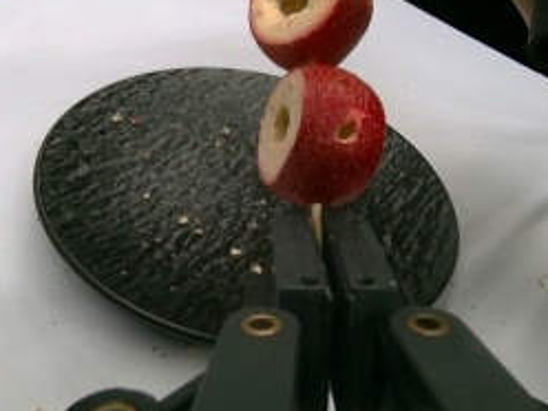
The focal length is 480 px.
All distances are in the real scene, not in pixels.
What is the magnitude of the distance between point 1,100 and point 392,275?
279 millimetres

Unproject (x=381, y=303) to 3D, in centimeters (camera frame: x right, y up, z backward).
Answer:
(1.7, -1.6, -7.6)

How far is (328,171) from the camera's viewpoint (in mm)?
96

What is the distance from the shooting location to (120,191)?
0.226 meters

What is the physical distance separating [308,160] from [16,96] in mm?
257

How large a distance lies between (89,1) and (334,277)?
15.92 inches

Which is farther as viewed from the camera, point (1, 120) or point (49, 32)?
point (49, 32)

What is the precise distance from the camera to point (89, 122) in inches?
9.77

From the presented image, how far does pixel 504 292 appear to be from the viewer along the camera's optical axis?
0.247 meters

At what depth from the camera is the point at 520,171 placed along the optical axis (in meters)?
0.344

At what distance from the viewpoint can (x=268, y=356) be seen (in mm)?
64

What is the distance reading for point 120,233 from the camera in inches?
8.05

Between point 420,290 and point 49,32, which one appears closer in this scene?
point 420,290

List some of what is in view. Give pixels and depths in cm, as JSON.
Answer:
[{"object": "crumb-strewn plate", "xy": [131, 199], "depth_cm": 22.4}, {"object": "skewer", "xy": [317, 219], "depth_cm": 10.5}]

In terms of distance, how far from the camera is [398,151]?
28.9cm

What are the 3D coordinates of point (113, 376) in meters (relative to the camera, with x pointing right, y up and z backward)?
(-0.059, -0.063, -0.172)

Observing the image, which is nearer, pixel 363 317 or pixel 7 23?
pixel 363 317

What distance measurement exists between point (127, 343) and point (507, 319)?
178 millimetres
